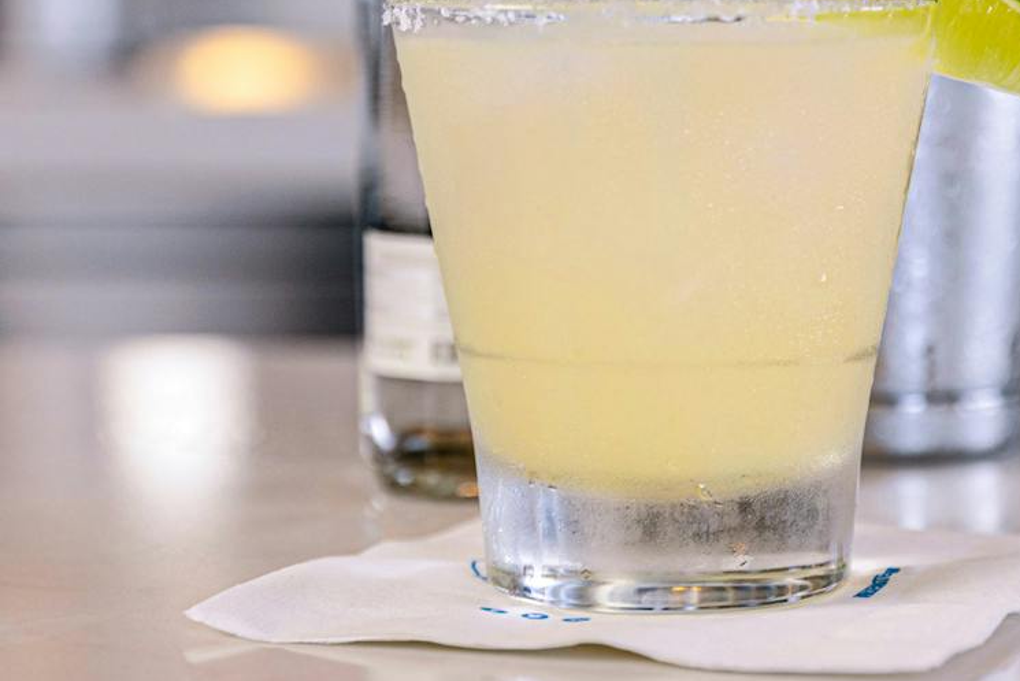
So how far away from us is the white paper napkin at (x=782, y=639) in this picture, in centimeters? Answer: 61.5
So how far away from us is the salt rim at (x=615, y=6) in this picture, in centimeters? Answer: 63.4
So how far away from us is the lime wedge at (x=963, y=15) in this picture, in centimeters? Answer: 66.7
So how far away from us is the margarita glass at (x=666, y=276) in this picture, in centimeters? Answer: 63.5
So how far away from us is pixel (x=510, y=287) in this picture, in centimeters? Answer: 64.9
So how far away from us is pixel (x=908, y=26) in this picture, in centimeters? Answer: 64.8
